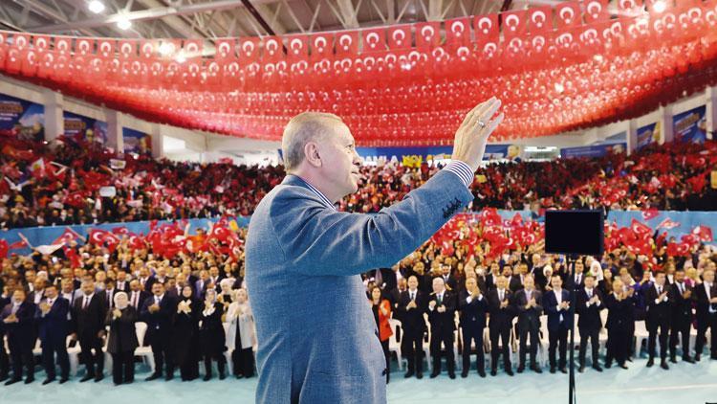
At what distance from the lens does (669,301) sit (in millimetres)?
6762

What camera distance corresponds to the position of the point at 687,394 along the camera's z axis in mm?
5750

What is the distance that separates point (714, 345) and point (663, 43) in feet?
15.4

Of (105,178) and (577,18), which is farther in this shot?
(105,178)

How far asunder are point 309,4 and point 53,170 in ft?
31.3

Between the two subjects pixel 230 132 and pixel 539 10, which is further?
pixel 230 132

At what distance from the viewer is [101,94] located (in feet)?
42.2

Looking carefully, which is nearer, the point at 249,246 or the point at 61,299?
the point at 249,246

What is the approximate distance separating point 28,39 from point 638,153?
21.6 meters

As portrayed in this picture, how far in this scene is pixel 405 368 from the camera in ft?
23.1

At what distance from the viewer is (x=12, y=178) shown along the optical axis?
42.9 ft

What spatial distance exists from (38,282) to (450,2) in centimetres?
1288

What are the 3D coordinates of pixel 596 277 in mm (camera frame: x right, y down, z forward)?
(4095, 1294, 7852)

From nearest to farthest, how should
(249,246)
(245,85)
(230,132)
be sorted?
(249,246) < (245,85) < (230,132)

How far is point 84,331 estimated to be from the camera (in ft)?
21.7

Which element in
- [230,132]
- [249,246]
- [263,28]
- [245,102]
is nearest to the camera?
[249,246]

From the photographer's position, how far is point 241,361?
670 cm

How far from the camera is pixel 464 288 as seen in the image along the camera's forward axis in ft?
22.6

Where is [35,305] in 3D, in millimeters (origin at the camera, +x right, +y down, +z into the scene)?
(-4687, 1507, 6617)

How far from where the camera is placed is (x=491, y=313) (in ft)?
21.9

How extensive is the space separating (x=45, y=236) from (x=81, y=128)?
381 inches

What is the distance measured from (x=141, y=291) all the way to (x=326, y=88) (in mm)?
6283

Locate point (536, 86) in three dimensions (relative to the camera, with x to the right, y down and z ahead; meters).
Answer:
(4.62, -2.98, 11.80)
